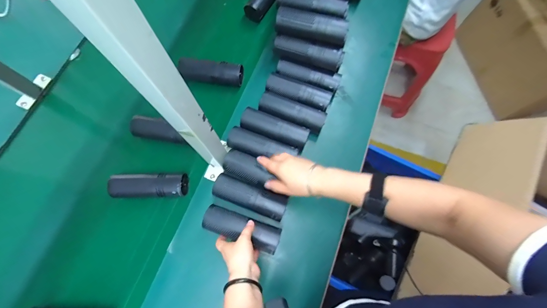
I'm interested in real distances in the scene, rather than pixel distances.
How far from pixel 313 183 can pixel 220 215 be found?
0.733ft

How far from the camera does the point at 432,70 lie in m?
1.122

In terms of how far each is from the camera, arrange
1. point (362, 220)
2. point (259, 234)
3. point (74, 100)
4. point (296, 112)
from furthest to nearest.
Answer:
point (74, 100), point (296, 112), point (259, 234), point (362, 220)

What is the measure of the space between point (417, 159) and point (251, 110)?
1126 millimetres

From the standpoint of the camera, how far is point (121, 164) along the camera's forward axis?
36.44 inches

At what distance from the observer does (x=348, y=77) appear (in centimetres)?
67.1

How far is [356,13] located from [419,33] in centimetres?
41.3

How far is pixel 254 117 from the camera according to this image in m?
0.605

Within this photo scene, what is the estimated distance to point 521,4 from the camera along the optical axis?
1.314m

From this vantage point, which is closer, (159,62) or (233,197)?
(159,62)

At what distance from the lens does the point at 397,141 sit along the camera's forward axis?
1.448 metres

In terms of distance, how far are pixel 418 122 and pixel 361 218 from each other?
1.408 meters

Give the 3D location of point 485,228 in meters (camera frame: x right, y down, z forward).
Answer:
(0.271, 0.095, 0.327)

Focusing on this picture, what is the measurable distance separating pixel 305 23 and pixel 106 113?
0.698m

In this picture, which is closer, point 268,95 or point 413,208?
point 413,208

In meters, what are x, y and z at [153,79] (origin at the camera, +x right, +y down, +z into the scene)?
(-0.123, -0.077, 0.263)

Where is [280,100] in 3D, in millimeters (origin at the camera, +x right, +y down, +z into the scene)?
(16, -128, 617)

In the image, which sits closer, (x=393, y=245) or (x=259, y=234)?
(x=259, y=234)

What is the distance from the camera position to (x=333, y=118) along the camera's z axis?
662mm

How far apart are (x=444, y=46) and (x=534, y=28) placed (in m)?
0.622

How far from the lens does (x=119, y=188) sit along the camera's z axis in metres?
0.562

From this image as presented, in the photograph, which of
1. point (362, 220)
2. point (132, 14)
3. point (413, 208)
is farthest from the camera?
point (362, 220)

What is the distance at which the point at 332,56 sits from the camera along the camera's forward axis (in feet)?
2.015
